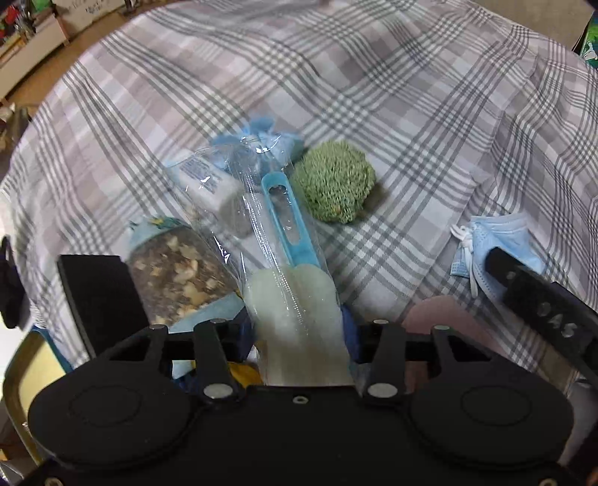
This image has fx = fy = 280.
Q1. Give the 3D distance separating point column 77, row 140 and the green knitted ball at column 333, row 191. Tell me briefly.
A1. 32.0 centimetres or so.

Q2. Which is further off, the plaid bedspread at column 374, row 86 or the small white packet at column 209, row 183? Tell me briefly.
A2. It would be the plaid bedspread.

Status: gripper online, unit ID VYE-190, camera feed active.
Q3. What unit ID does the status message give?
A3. VYE-190

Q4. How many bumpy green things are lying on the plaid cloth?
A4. Just one

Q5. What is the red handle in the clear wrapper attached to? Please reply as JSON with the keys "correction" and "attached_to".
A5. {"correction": "The handle is light blue, not red.", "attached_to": "a pale green piece"}

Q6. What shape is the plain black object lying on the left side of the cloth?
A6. It is a flat-sided rectangle.

